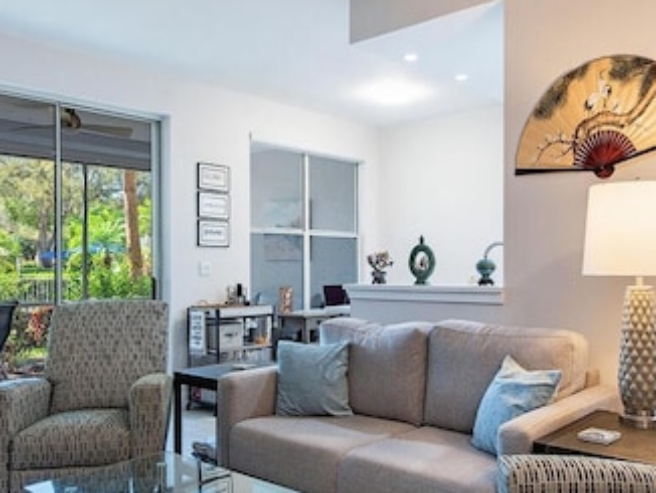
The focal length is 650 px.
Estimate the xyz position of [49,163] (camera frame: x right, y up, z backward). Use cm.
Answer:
(-200, 59, -490)

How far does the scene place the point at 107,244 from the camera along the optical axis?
17.0ft

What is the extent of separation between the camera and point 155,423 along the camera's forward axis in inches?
113

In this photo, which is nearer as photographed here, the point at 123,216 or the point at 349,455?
the point at 349,455

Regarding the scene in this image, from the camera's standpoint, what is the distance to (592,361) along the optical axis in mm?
2823

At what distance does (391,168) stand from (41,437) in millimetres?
4956

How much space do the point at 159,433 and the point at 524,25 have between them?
2.50 metres

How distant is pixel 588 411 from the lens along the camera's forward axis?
239 cm

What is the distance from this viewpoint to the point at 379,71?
5.10 m

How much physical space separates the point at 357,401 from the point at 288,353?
407 mm

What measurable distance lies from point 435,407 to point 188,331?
305 cm

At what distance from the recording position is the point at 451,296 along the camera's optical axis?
3.42 metres

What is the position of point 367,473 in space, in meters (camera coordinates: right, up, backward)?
(0.15, -0.84, -2.36)

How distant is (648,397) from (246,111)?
4507 mm

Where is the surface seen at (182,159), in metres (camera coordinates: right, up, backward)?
(-1.18, 0.70, -5.47)

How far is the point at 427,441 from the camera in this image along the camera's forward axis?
2598mm

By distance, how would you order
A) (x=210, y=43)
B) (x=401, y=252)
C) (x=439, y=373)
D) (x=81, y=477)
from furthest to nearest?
(x=401, y=252) > (x=210, y=43) > (x=439, y=373) > (x=81, y=477)

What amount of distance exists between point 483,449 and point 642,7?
1.94 metres

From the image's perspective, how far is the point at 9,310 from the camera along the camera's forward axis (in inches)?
176

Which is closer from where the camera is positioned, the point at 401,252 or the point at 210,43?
the point at 210,43

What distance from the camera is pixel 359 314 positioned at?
3902 mm

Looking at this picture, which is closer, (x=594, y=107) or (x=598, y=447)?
(x=598, y=447)

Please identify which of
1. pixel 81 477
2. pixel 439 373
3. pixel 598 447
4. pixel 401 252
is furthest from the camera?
pixel 401 252
